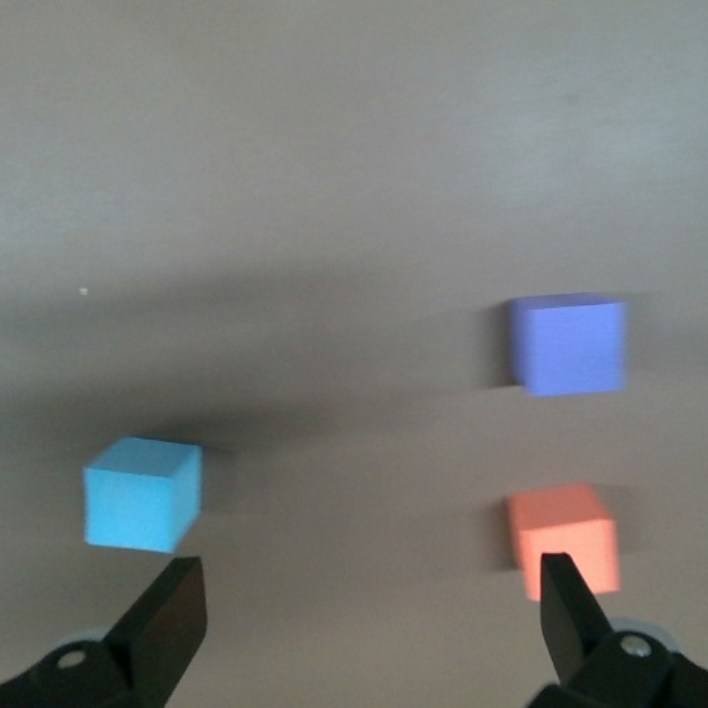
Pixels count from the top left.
Question: A vertical line sweeps across the photo from left to right. Which does it reach last, the blue block at (145, 494) or the orange block at (567, 537)?
Answer: the orange block

Question: After a quarter turn to the left, which edge would the orange block at (567, 537) be closer to, the bottom or top?
Answer: top

Question: If this photo were mirrored horizontally, which would appear on the right, the blue block at (145, 494) or the purple block at (570, 344)?
Answer: the blue block

Question: To bring the purple block at (570, 344) to the middle of the view, should the image content be dragged left or right?
Answer: left

